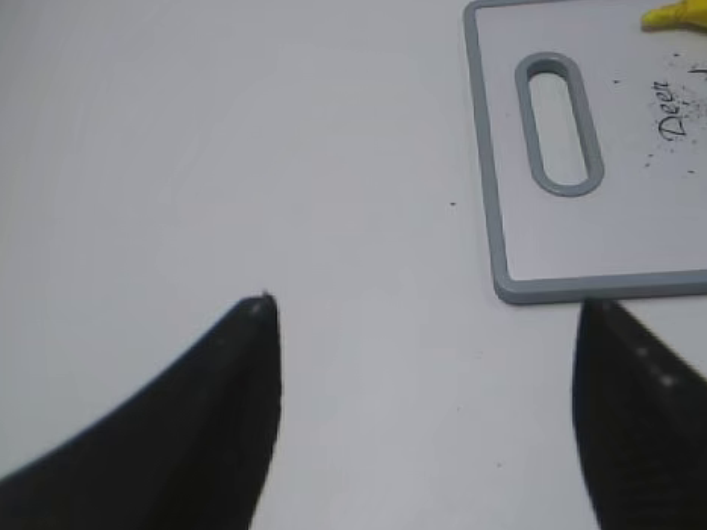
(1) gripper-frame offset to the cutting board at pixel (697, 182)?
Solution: right 14.9 cm, down 8.2 cm, forward 27.2 cm
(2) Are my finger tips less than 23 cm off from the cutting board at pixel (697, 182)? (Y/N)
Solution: N
